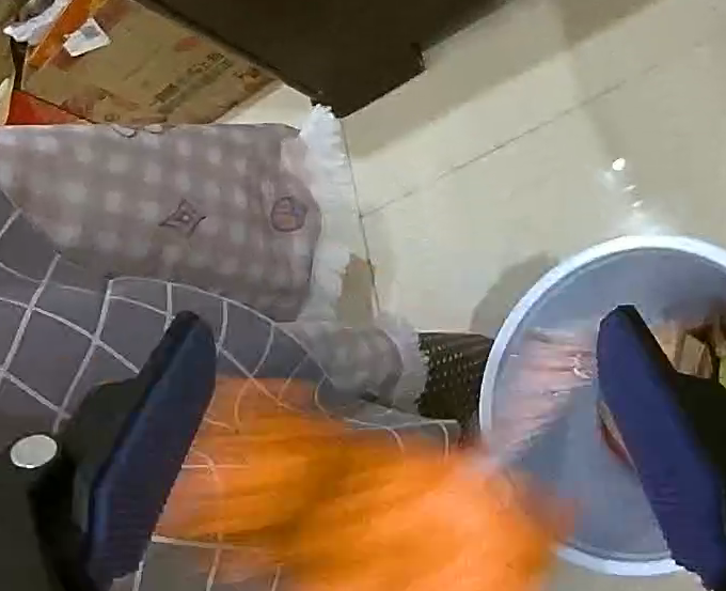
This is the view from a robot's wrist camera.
distance camera to the cardboard box at pixel <126, 67> - 0.98 metres
point <230, 46> camera range - 0.80 metres
depth to the pale blue trash bin at pixel <660, 254> - 0.44 metres
distance from the cardboard box at pixel <126, 67> to point <91, 253> - 0.75 metres
point <470, 198> z distance from camera - 0.83 metres
point <711, 519> z distance from camera - 0.07 metres
